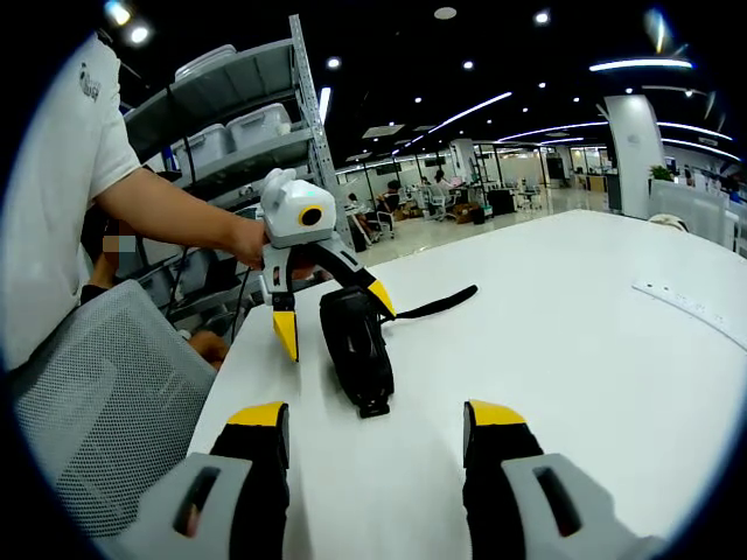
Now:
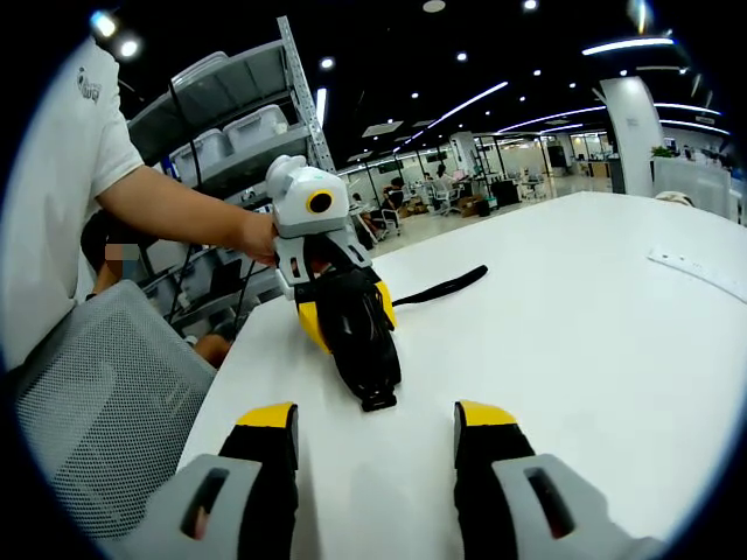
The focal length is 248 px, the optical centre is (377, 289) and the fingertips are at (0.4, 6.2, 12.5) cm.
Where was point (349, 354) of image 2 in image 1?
[348, 364]
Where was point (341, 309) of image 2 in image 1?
[345, 328]
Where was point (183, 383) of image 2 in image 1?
[185, 383]
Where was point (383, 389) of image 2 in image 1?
[379, 399]
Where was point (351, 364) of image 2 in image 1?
[350, 373]
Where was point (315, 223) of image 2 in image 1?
[305, 234]
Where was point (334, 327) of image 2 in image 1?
[338, 343]
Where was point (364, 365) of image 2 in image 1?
[362, 375]
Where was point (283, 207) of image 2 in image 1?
[275, 219]
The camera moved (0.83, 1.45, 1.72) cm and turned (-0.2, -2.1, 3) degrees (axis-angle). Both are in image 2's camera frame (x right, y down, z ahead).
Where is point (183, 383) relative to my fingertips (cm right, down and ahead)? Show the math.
Same point in image 1: (185, 383)
Lens distortion: too large to triangulate
Estimated depth ≈ 21.9 cm
Right of the camera ≈ -23.8 cm
Down from the camera ≈ 11.6 cm
Offset = (right, down, depth) − fingertips = (-23.8, 11.6, 21.9) − (0.4, 6.2, 12.5) = (-24.2, 5.4, 9.4) cm
Between the fingers? no
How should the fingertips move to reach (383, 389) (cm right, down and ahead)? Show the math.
Same point in image 1: (379, 399)
Lens distortion: small
With the camera's turn undone = (379, 399) rotated by (0.2, 2.1, -3) degrees = (394, 398)
Shift in x = 394 − 383 = 11 px
Pixels from centre = 394 − 377 = 17 px
Depth = (focal length × move right − pixels from centre × move ahead) ÷ shift = (248 × 0.83 − 17 × 1.72) ÷ 11 = (205.84 − 29.24) ÷ 11 = 176.6 ÷ 11 = 16.1 cm
Right of the camera ≈ 0.5 cm
Down from the camera ≈ 6.9 cm
Offset = (right, down, depth) − fingertips = (0.5, 6.9, 16.1) − (0.4, 6.2, 12.5) = (0.1, 0.7, 3.6) cm
Between the fingers? no
